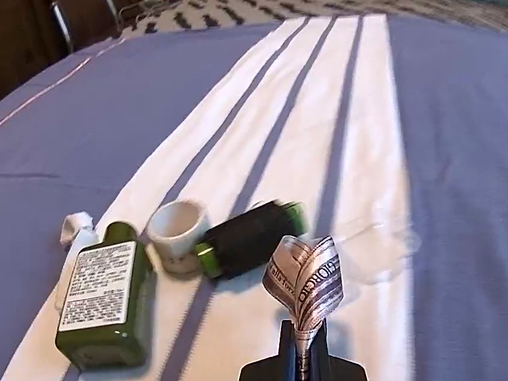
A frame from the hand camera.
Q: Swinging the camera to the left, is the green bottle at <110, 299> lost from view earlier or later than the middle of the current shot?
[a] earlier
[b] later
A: b
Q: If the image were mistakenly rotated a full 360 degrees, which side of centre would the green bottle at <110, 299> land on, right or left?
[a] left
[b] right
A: a
